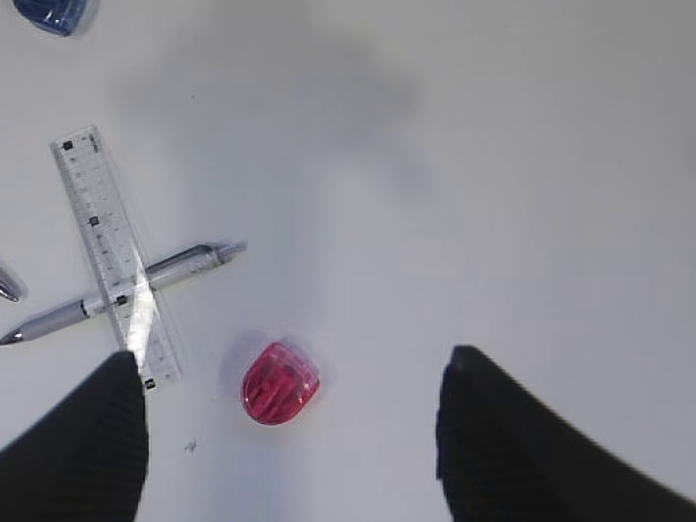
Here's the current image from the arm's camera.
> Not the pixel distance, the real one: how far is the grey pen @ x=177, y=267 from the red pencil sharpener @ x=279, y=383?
roughly 8.8 cm
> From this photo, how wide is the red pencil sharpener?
roughly 4.6 cm
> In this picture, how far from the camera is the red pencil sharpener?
roughly 36.5 cm
